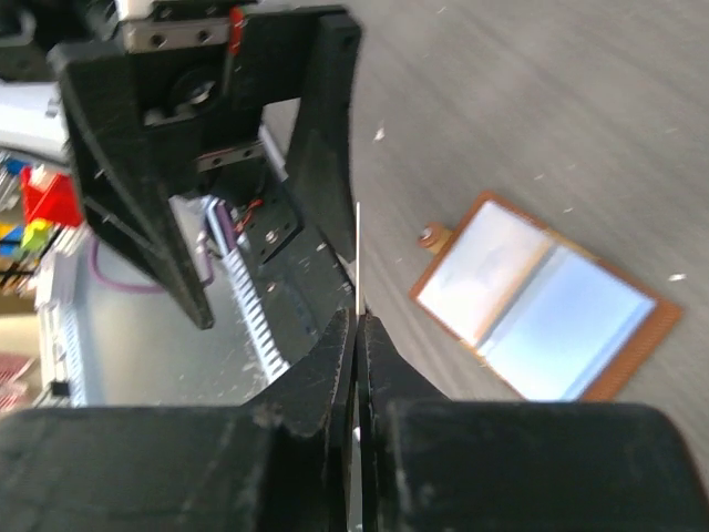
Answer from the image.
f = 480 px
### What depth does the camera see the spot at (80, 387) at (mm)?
Looks like 716 mm.

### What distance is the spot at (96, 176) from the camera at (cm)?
It's roughly 20.8 cm from the lens.

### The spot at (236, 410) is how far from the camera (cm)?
I'd say 3.4 cm.

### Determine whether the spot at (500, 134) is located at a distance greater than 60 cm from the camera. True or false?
false

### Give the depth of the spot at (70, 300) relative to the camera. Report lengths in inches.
31.6 in.

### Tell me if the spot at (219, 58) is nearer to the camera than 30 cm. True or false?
true

